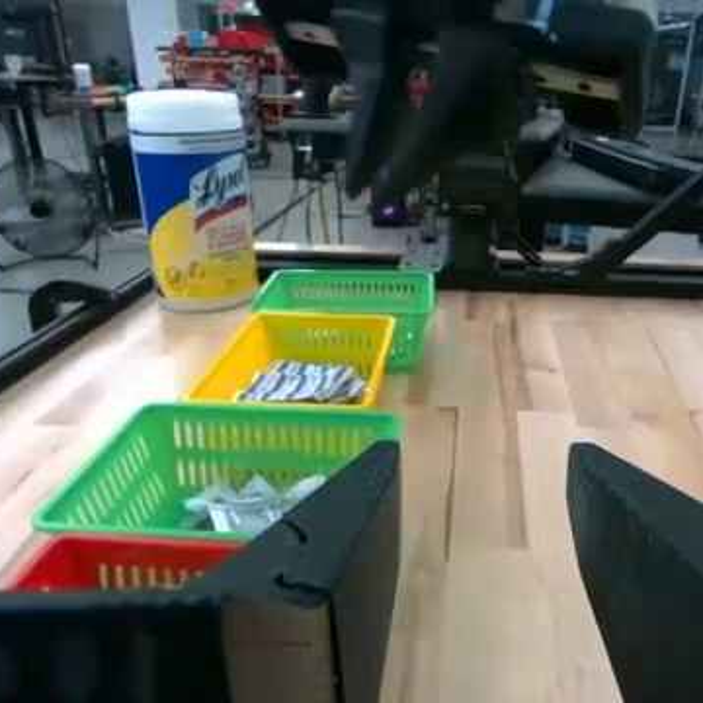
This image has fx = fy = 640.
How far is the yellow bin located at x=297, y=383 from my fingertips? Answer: 40.3 cm.
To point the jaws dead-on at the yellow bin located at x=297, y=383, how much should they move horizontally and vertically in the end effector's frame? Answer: Left: 11.5 cm / down: 13.2 cm.
